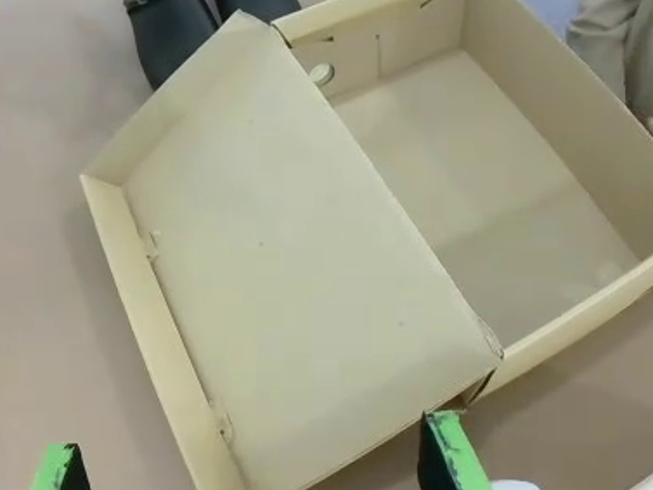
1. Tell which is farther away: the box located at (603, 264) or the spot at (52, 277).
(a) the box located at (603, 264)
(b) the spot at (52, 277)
(b) the spot at (52, 277)
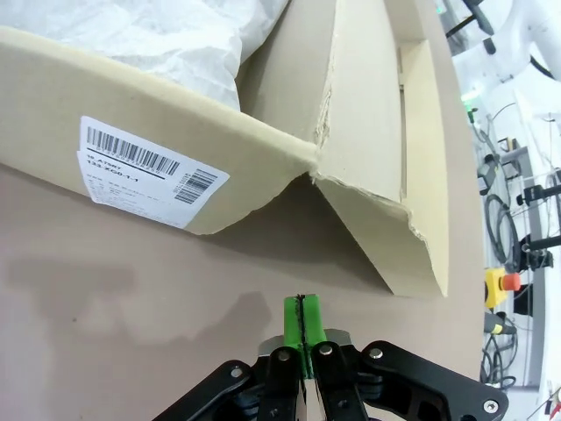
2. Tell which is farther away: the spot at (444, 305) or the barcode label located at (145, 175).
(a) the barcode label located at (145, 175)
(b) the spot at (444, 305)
(b) the spot at (444, 305)
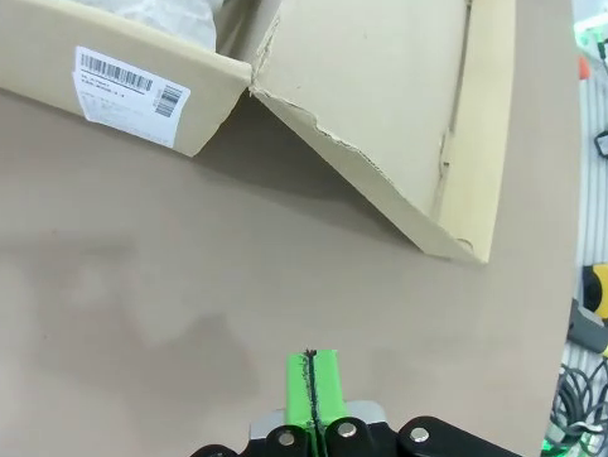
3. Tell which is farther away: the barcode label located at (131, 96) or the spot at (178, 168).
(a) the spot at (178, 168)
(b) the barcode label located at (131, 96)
(a) the spot at (178, 168)
